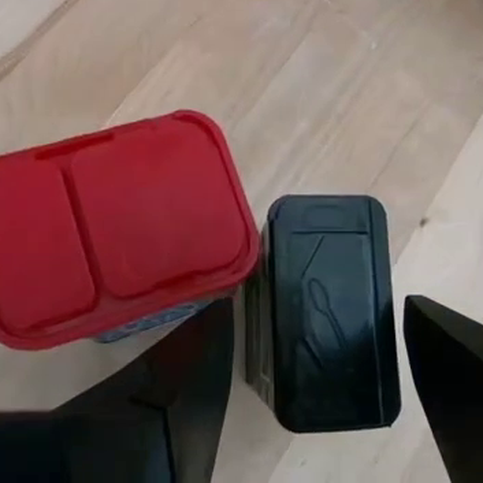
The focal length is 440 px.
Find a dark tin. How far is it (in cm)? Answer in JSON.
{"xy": [323, 308], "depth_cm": 10.6}
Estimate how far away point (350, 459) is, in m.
0.18
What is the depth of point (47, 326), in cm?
9.8
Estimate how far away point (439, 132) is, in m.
0.21
